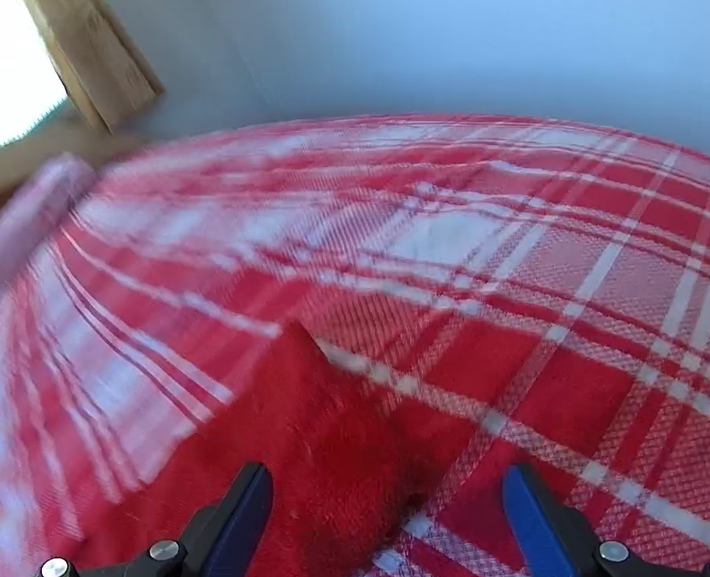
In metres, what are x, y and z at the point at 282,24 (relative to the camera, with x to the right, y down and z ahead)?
(-0.309, -1.092, 1.402)

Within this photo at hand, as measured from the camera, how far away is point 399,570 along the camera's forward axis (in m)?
0.12

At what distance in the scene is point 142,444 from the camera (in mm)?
225

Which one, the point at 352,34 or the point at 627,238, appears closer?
the point at 627,238

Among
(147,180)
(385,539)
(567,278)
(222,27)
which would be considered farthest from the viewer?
(222,27)

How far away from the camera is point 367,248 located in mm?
270

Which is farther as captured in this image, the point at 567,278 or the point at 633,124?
the point at 633,124

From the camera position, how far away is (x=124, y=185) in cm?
87.7

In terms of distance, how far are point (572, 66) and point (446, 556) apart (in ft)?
3.63

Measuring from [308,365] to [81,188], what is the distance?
1287 mm

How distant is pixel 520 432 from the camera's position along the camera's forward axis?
14.0cm

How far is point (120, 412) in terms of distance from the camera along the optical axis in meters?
0.26

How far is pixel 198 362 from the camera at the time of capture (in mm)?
254

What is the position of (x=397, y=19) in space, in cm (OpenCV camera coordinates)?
(11.2, -86.6, 109.5)

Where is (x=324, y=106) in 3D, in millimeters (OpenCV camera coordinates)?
(-137, -778, 1622)

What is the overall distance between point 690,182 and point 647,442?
0.22 meters

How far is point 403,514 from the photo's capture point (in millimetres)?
131

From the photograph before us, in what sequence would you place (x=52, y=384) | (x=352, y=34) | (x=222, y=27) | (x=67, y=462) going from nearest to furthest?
(x=67, y=462)
(x=52, y=384)
(x=352, y=34)
(x=222, y=27)

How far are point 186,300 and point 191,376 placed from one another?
3.78 inches

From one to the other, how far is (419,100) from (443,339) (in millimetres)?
1290

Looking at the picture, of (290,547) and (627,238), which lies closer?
(290,547)

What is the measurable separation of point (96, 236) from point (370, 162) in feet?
1.85

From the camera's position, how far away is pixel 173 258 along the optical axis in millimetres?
401
